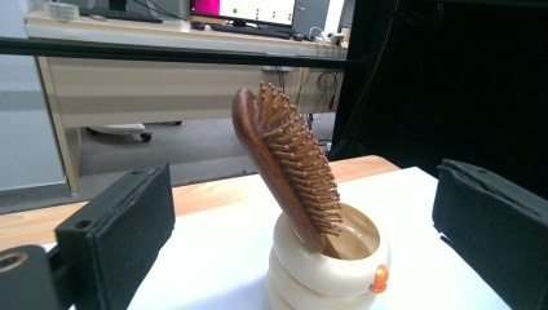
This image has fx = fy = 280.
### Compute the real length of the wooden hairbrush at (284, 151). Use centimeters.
11.8 centimeters

